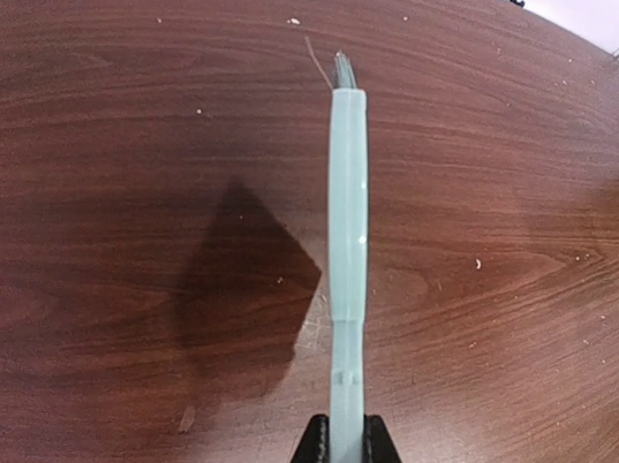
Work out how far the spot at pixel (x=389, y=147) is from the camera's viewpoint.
About 317 millimetres
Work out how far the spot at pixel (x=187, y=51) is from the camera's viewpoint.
About 293 millimetres
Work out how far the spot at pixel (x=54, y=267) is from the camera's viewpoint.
About 215 millimetres
